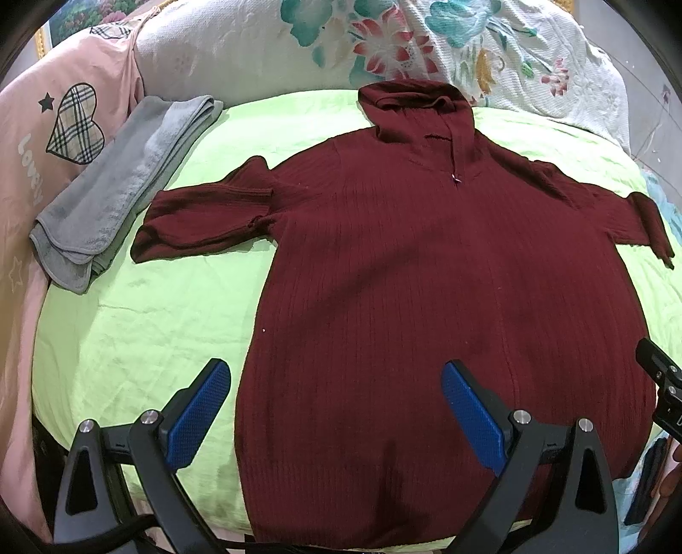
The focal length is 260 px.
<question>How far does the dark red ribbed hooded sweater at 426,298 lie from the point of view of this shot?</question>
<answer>Approximately 21.7 centimeters.</answer>
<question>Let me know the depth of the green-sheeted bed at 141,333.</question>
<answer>Maybe 23.3 centimeters.</answer>
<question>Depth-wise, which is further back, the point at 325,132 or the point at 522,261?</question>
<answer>The point at 325,132, I'd say.</answer>
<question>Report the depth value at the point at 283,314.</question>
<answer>The depth is 22.1 centimeters.</answer>
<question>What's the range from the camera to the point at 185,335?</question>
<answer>Approximately 22.6 centimeters.</answer>
